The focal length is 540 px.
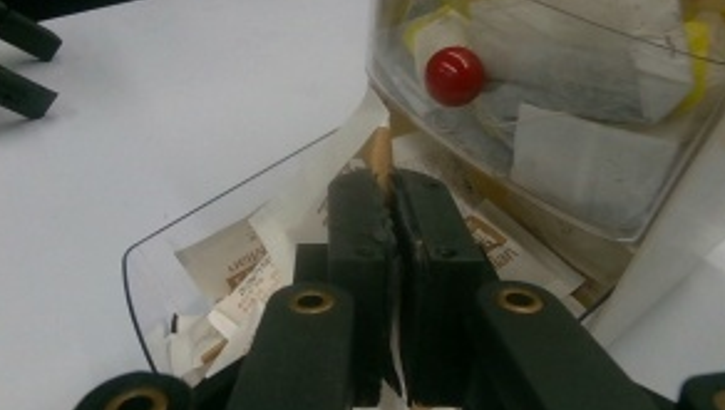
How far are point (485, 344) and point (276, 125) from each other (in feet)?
1.02

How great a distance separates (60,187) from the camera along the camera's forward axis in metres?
0.30

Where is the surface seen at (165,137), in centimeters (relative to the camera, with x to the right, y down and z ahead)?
(-12.9, -4.4, 34.3)

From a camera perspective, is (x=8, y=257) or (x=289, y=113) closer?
(x=8, y=257)

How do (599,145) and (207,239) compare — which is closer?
(599,145)

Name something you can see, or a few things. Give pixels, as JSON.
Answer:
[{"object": "thin paper tea bag packet", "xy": [378, 152]}]

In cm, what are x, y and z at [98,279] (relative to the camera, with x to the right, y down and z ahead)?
(-13.0, 3.6, 25.9)

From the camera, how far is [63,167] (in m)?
0.31

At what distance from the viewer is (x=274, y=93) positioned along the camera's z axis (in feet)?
1.28

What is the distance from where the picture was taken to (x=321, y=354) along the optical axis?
0.201ft

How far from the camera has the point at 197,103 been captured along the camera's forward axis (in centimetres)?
37.3

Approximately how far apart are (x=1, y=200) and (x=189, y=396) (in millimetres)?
299

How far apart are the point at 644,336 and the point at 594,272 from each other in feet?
0.26

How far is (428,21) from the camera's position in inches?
6.77

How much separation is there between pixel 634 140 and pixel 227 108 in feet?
0.95

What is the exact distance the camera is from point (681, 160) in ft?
0.45

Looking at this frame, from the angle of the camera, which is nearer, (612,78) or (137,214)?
(612,78)

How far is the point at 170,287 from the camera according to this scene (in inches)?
8.18
